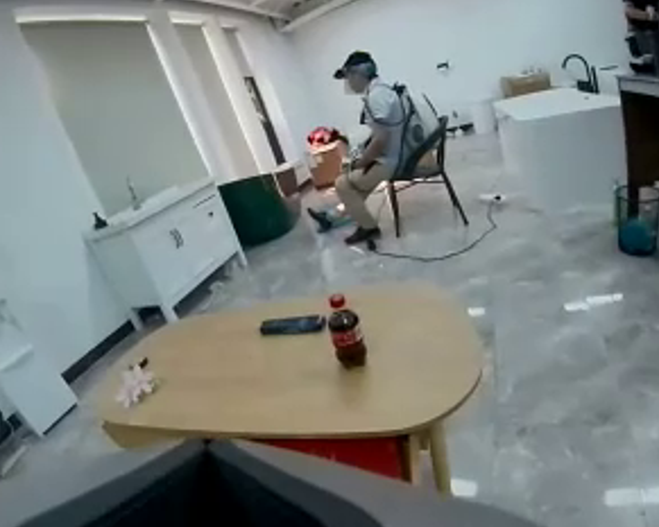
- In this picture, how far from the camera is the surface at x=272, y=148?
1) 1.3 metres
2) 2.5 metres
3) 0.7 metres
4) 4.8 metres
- 4) 4.8 metres
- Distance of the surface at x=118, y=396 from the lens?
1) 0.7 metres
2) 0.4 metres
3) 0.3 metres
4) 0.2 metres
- 1) 0.7 metres
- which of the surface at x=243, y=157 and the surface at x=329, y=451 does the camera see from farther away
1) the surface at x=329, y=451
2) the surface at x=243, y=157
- 2) the surface at x=243, y=157
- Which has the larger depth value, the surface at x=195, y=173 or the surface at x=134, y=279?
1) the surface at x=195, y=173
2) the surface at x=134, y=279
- 1) the surface at x=195, y=173
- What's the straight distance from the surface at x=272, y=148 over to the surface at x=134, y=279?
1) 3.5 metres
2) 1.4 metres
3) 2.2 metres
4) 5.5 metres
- 1) 3.5 metres
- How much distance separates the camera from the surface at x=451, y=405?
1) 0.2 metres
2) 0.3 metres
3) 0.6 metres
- 3) 0.6 metres
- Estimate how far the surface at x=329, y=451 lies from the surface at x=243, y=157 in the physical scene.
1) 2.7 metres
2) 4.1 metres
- 2) 4.1 metres
